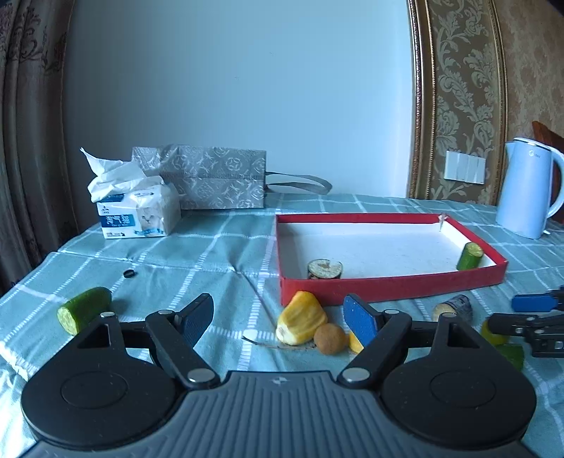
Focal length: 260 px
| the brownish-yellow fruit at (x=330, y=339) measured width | 2.5 cm |
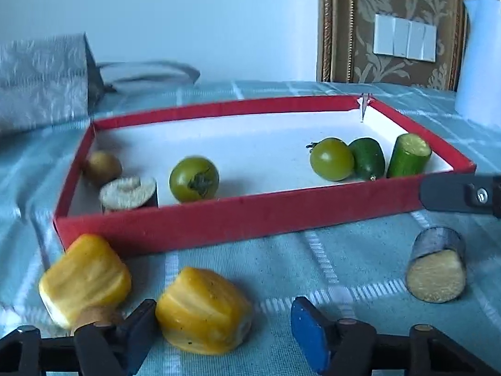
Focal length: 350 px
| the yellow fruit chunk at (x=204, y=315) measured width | 4.1 cm |
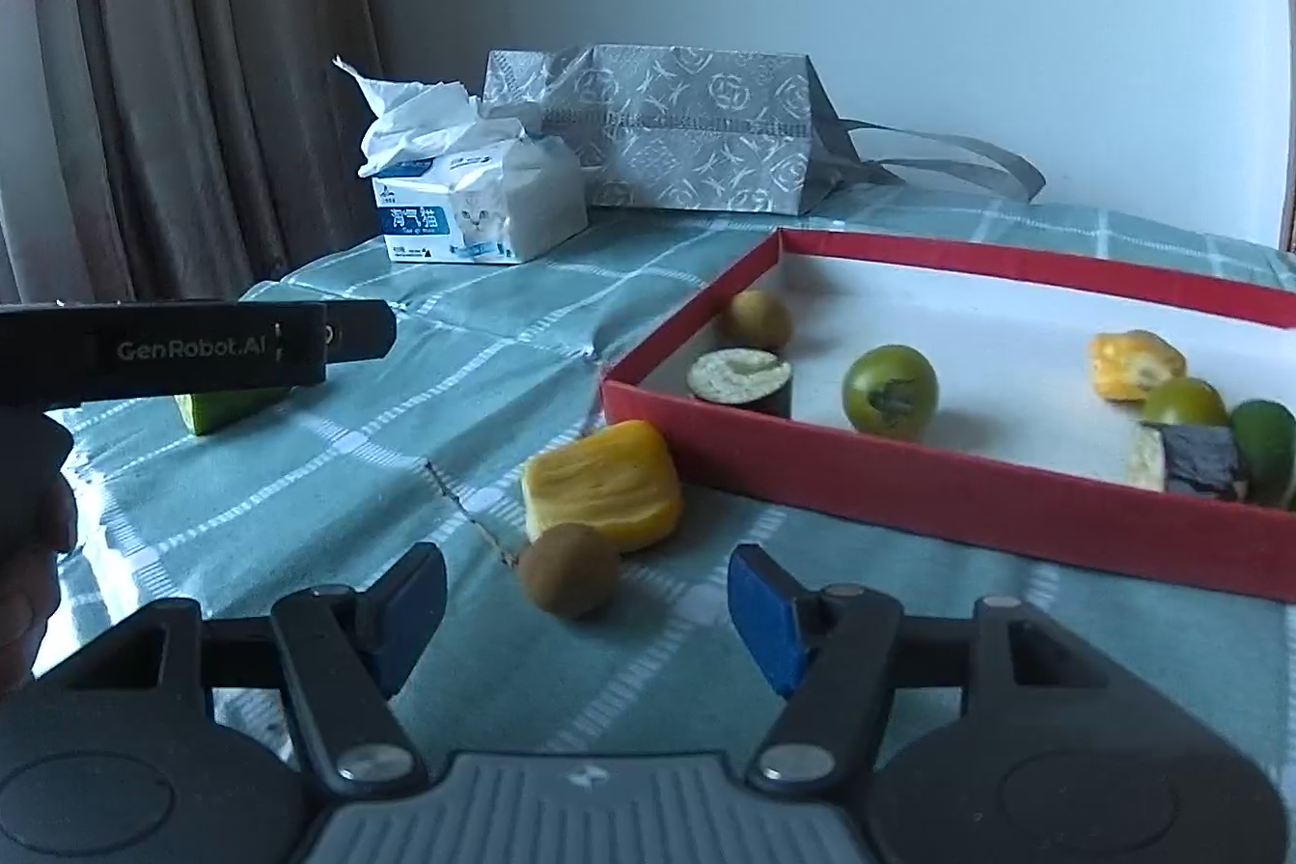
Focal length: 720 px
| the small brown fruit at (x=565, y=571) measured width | 2.6 cm |
